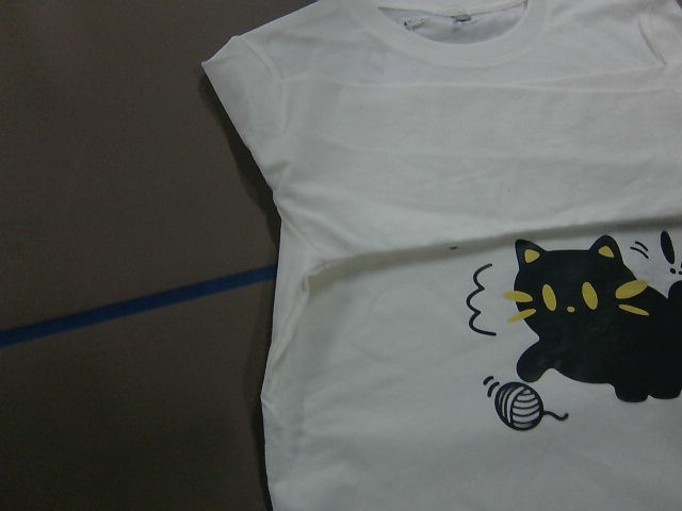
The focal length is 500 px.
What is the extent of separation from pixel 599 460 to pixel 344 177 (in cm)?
24.7

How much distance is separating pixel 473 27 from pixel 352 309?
0.939ft

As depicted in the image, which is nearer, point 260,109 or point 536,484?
point 536,484

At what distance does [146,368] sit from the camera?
294 mm

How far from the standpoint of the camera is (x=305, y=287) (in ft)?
1.059

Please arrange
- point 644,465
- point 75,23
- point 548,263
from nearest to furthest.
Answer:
point 644,465
point 548,263
point 75,23

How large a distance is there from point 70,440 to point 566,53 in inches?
18.92

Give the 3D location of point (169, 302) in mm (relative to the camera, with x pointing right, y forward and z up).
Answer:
(-107, 310, -28)

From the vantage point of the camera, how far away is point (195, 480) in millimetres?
274

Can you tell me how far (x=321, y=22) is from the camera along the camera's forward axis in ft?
1.373

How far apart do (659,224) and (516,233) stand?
0.394 feet

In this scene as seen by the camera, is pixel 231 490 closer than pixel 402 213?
Yes

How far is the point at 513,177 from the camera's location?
37.8 cm

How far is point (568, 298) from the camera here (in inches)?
13.57

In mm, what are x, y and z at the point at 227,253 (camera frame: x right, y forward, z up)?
(-75, 328, 3)

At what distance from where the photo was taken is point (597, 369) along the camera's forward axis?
32.6 centimetres

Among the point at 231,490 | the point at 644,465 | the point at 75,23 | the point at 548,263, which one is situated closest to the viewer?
the point at 231,490

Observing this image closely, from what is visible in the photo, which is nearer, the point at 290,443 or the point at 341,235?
the point at 290,443

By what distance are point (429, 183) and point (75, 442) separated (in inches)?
11.05

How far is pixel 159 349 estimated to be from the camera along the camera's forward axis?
0.981 feet

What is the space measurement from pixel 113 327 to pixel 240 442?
0.104m

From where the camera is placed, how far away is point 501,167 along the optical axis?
380 millimetres

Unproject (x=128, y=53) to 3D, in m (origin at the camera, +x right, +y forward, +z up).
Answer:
(-0.165, 0.382, 0.158)
